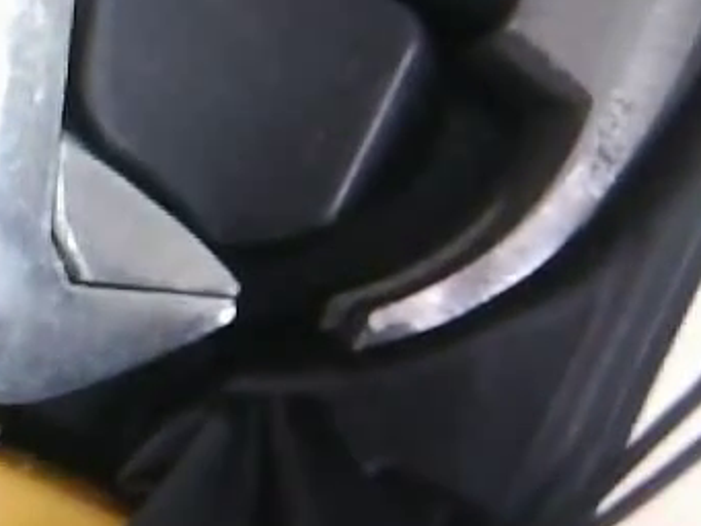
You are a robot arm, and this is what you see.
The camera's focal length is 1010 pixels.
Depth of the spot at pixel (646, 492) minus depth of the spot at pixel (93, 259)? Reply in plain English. Looks like 2.0 inches.
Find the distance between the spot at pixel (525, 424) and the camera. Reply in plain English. Looks like 5.2 inches.
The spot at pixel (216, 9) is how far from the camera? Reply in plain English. That's 4.7 inches.
